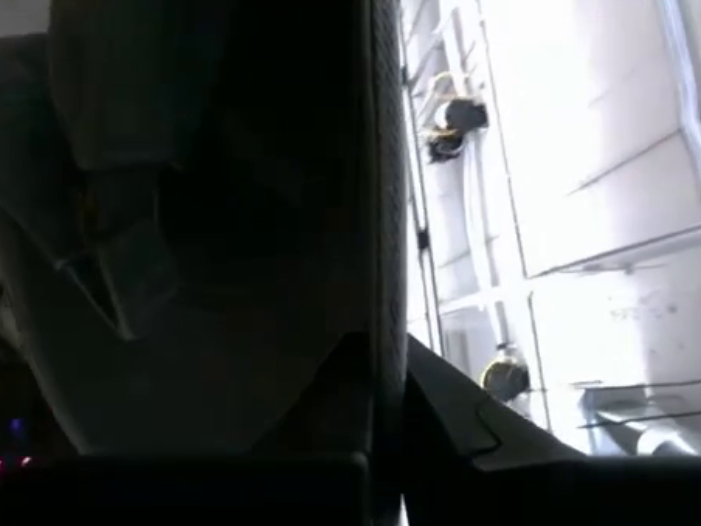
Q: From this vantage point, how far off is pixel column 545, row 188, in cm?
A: 309.3 centimeters
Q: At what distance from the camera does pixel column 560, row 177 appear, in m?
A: 2.961 meters
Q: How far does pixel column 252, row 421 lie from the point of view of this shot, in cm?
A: 15.1 centimeters
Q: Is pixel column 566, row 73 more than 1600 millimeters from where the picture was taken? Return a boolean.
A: true
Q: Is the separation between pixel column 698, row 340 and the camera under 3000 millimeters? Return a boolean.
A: true
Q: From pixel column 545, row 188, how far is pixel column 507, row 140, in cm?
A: 51.7 centimeters
